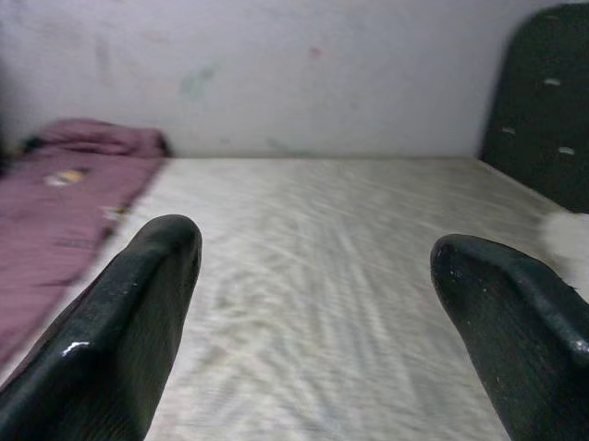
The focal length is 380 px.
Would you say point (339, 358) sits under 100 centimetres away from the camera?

yes

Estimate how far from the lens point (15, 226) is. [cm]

87.2 centimetres

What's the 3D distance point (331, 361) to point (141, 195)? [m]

0.764 metres

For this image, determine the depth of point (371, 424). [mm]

485 millimetres

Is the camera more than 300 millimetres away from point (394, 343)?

yes

